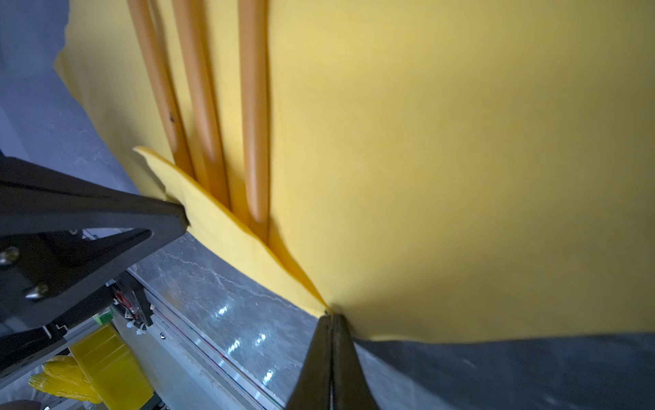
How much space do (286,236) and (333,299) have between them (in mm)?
29

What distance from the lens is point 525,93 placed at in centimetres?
4.1

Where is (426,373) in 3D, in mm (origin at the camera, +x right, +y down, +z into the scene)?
(33, 58, 81)

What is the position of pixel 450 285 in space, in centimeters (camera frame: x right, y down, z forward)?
(3.2, 2.3, 6.3)

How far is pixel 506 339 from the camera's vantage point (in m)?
0.061

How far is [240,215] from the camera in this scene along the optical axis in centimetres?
10.1

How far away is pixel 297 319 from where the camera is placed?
113 mm

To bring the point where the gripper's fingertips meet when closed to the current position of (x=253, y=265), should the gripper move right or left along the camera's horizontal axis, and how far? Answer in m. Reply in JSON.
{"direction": "left", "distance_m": 0.035}

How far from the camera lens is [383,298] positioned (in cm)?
7.6

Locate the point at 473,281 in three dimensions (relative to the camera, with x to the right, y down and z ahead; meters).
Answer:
(0.036, 0.020, 0.059)

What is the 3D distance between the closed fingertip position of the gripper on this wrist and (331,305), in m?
0.011

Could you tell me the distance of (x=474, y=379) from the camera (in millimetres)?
71

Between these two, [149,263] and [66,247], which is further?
[149,263]

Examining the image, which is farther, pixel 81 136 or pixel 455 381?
pixel 81 136

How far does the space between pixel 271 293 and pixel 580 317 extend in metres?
0.111

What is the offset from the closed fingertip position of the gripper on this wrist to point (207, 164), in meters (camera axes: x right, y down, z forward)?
(-0.051, -0.063, 0.002)

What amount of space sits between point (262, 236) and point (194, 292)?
0.425ft

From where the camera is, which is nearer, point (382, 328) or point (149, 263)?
point (382, 328)

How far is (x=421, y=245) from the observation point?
0.204 feet

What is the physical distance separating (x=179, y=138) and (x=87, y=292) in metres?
0.092

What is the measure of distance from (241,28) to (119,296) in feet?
1.343

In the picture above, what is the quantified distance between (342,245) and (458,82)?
0.173ft

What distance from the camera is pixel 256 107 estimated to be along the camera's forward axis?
0.224 ft

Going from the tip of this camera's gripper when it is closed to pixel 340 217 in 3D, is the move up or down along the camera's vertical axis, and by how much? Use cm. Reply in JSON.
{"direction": "up", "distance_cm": 4.5}

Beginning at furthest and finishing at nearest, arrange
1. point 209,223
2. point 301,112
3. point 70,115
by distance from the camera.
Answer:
point 70,115, point 209,223, point 301,112

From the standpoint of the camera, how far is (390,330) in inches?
3.14

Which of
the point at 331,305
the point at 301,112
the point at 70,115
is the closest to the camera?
the point at 301,112
